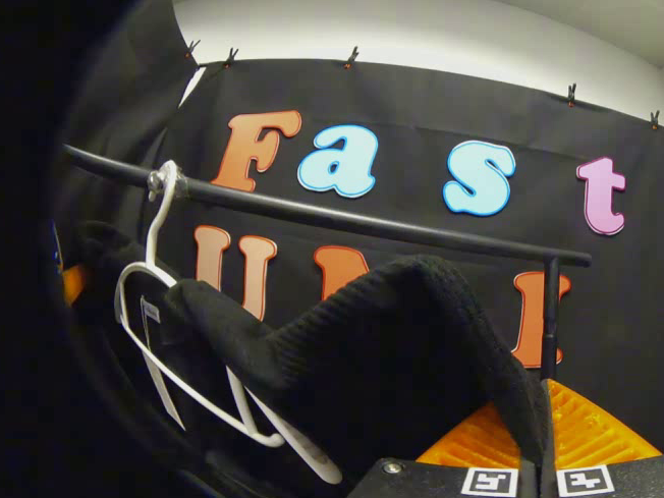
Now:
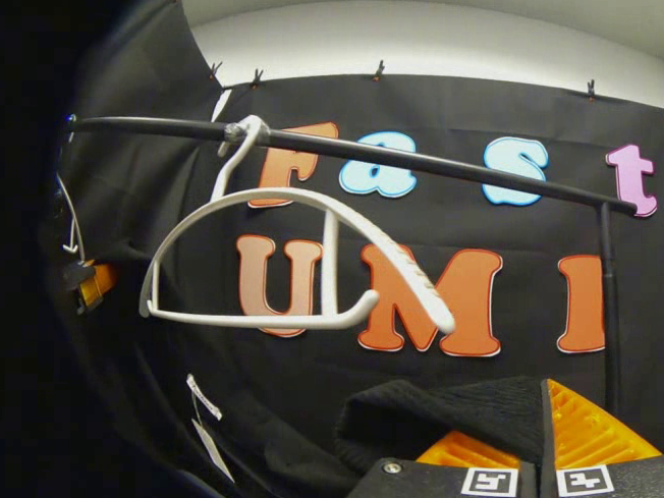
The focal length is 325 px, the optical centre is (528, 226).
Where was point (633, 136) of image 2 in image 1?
[609, 149]
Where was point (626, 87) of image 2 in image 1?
[610, 92]
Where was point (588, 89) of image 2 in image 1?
[568, 93]
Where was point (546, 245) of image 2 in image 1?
[503, 259]
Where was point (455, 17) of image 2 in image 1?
[445, 3]
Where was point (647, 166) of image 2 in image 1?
[618, 182]
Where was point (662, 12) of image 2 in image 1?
[660, 18]
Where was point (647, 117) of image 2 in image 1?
[626, 128]
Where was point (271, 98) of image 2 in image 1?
[240, 80]
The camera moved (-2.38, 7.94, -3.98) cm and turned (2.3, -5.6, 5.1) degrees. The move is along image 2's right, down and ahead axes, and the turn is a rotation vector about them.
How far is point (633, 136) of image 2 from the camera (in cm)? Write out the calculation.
Same point in image 1: (609, 149)
Lens distortion: too large to triangulate
Depth ≈ 111.6 cm
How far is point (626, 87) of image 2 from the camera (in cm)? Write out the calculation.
Same point in image 1: (610, 92)
Lens distortion: too large to triangulate
Depth ≈ 181.3 cm
